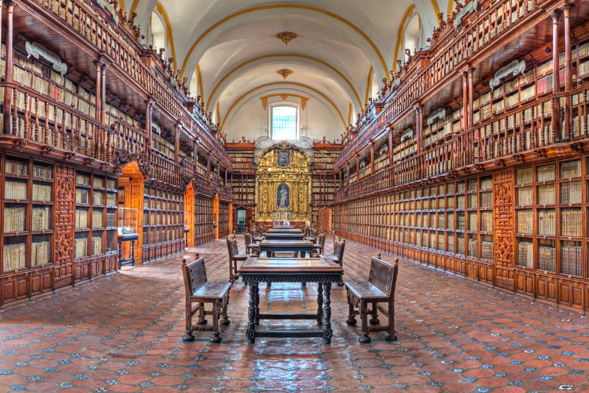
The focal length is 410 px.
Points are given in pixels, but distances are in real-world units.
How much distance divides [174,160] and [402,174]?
7.52 meters

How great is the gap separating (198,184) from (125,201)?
19.1 ft

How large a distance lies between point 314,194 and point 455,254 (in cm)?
2057

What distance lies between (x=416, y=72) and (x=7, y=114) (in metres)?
11.0

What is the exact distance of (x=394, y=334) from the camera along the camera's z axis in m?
4.09

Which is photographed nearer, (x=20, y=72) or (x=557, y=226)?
(x=557, y=226)

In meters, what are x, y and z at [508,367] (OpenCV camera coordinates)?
(1.73, 1.39, 3.29)

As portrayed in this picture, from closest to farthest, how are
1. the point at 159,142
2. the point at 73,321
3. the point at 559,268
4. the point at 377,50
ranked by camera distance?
the point at 73,321, the point at 559,268, the point at 159,142, the point at 377,50

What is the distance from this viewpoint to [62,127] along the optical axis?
639cm

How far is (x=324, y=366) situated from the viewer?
11.0 ft

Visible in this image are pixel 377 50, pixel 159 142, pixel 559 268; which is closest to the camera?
pixel 559 268

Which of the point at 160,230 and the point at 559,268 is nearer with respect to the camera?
the point at 559,268

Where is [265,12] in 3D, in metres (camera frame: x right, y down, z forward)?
(-1.41, -8.91, 19.73)

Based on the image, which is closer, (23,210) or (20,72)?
(23,210)

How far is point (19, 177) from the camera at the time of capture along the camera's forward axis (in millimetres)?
5809

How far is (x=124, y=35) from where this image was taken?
432 inches

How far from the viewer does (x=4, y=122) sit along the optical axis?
5168mm

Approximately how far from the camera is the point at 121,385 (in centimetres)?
293

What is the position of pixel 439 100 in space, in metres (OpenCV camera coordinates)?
(3.89, -2.57, 10.90)

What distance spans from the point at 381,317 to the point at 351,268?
192 inches

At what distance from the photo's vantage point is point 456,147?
8.45 meters

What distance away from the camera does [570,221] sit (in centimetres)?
565

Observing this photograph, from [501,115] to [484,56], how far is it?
1.76 meters
